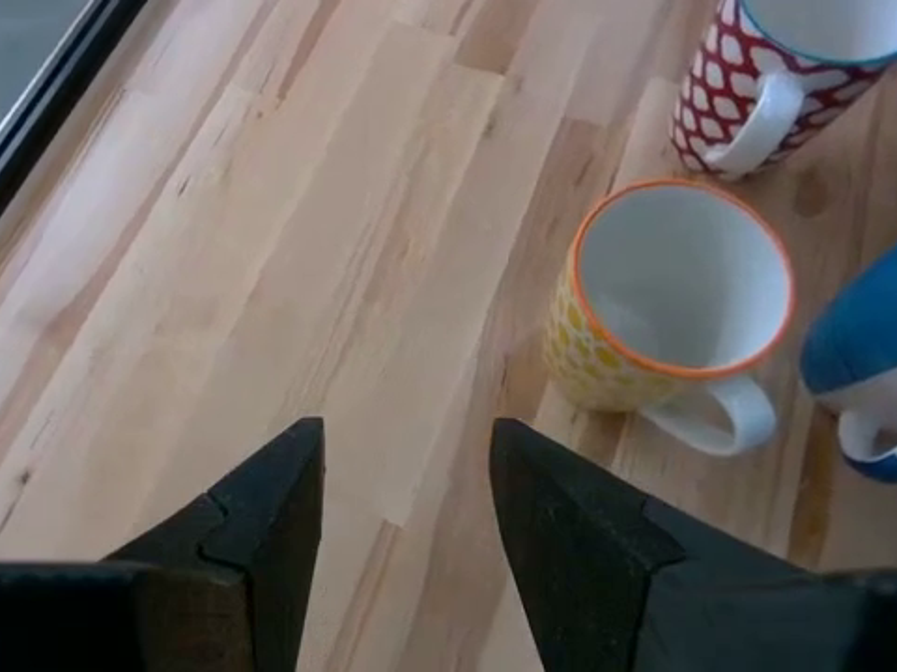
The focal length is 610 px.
**How far does the hand have to reach forward to get level with the orange-rimmed mug located at x=669, y=314? Use cm.**
20.0

**If you want to line up with the orange-rimmed mug located at x=669, y=314, is it a left or a right move?**
right

**am i left of the blue mug located at x=877, y=361**
yep

**In a straight line, how far is the red-and-white patterned mug located at x=795, y=55 from the fingertips? Use cm.**
27.9

**Give me the depth of the blue mug located at x=877, y=361. Use cm.**
25.9

